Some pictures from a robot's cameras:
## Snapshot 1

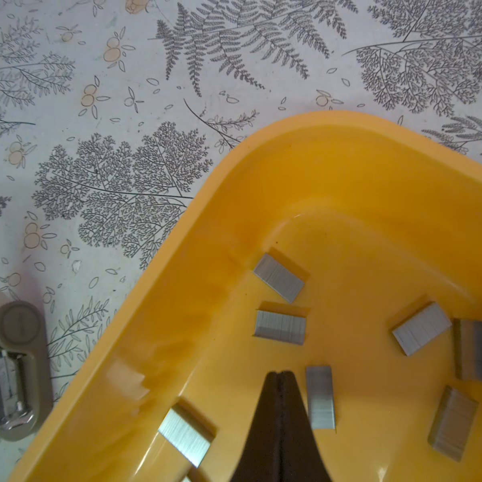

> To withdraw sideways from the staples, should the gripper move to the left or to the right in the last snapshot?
Left
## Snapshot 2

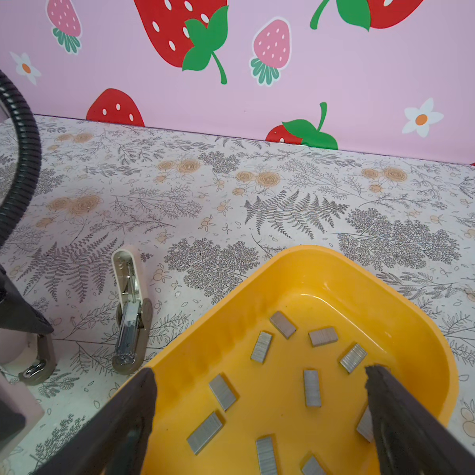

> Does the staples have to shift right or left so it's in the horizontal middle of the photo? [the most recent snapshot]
Left
